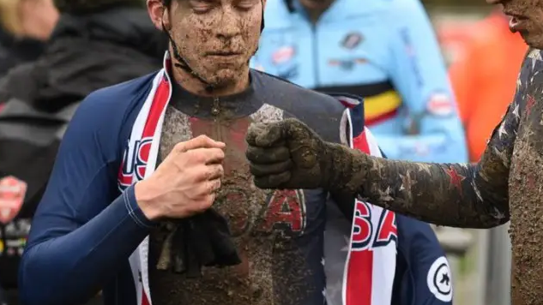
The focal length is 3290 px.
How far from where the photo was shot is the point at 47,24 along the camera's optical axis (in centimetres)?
1760

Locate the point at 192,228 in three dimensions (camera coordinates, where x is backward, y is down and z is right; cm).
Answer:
(-908, 21, -22)

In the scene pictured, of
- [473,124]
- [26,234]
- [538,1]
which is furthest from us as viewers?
[473,124]

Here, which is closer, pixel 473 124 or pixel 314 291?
pixel 314 291

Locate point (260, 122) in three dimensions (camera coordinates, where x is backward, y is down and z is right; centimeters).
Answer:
(-953, -9, -3)

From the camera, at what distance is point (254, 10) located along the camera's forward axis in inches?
374

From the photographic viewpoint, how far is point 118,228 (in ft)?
29.1

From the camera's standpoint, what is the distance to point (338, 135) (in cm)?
972

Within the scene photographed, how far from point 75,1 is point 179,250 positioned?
546cm

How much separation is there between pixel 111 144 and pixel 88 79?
4.64 meters

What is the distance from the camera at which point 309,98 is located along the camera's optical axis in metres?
9.83

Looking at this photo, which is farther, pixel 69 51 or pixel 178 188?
pixel 69 51

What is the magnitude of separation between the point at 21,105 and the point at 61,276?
5.33 metres

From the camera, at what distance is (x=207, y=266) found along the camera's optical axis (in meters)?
9.40

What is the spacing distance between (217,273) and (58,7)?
544 centimetres

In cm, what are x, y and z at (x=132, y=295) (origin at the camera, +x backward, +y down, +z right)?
(-956, 41, -40)

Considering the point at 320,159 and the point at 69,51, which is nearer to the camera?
the point at 320,159

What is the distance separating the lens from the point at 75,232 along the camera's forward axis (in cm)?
905

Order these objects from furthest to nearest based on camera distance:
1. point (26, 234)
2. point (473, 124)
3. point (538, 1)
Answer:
point (473, 124) > point (26, 234) > point (538, 1)

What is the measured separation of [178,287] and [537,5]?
1456 mm

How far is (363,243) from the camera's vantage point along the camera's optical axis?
9.67 meters

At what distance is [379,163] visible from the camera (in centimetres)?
943

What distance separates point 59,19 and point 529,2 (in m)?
6.23
